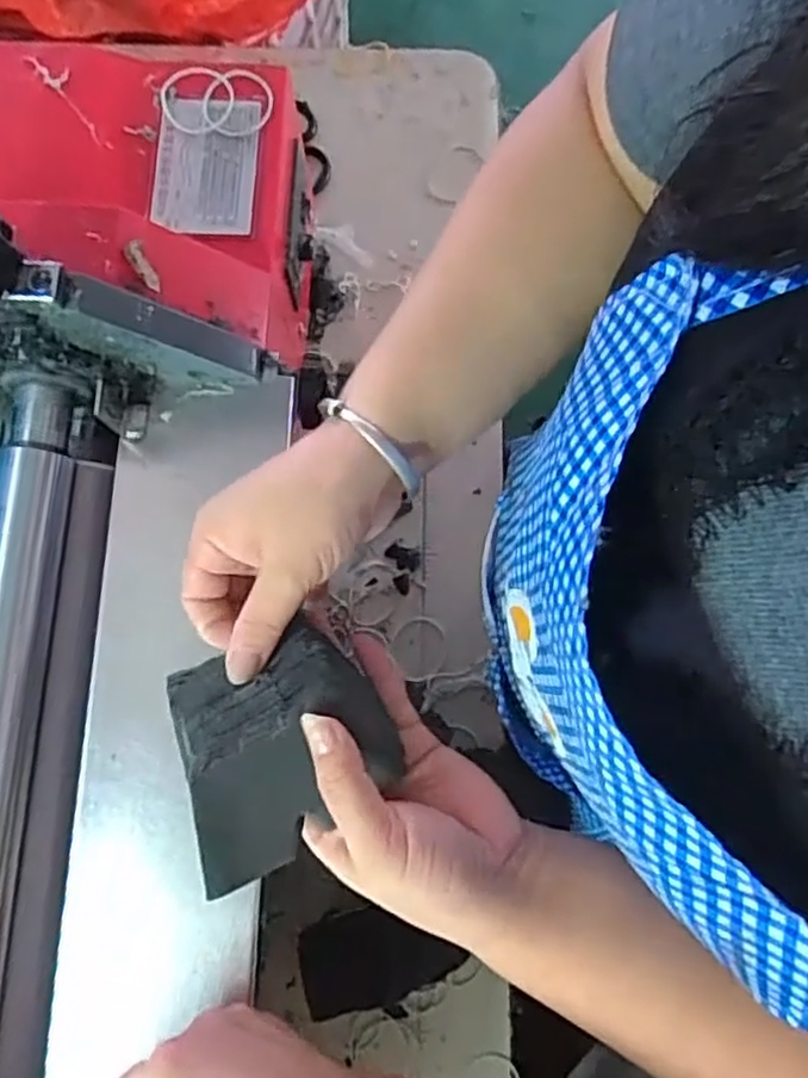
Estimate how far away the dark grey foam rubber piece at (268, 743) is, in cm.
31.8
